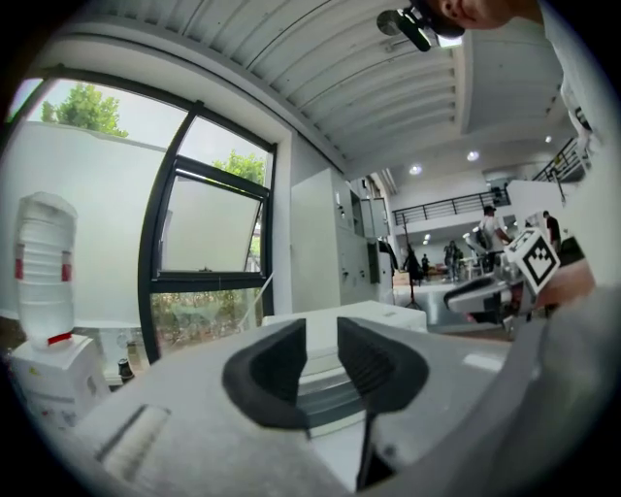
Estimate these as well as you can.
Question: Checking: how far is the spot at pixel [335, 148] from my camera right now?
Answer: 73.8 in.

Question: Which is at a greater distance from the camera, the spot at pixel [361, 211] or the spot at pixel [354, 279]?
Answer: The spot at pixel [361, 211].

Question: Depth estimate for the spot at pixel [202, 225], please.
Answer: 37.6 in.

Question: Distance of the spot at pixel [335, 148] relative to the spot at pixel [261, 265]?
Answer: 73.6 in.

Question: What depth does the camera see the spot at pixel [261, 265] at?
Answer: 46.6 in.

